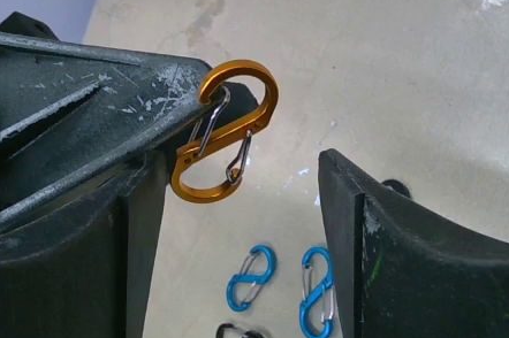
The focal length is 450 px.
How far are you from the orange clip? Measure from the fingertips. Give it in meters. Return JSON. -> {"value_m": 0.023}
